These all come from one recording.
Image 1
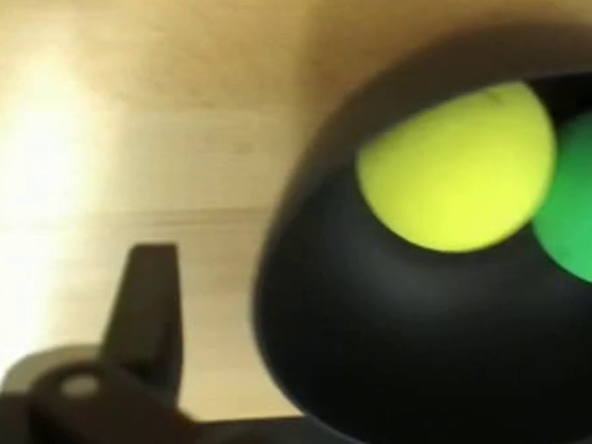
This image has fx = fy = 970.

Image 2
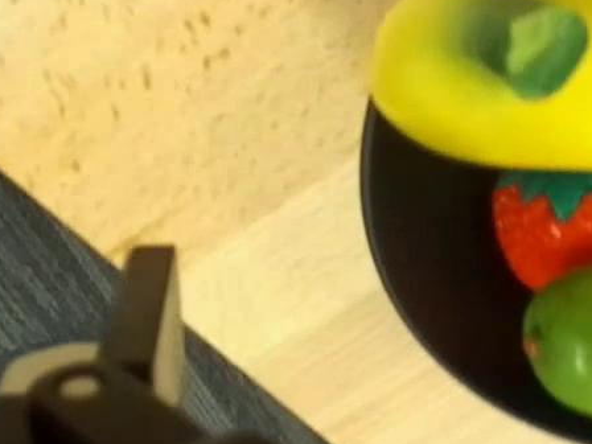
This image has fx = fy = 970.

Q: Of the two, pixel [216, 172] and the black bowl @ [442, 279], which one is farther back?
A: pixel [216, 172]
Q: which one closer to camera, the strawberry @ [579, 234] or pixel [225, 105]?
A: the strawberry @ [579, 234]
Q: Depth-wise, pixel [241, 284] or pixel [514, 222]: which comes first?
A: pixel [514, 222]
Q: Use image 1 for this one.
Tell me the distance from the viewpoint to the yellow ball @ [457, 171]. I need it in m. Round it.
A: 0.28 m
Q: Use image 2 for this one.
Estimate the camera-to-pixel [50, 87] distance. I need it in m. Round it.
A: 0.27 m
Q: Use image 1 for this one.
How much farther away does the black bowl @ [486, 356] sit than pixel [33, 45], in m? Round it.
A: 0.06 m
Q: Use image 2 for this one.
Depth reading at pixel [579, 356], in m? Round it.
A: 0.21 m
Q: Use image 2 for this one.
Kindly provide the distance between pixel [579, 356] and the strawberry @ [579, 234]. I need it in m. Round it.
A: 0.03 m
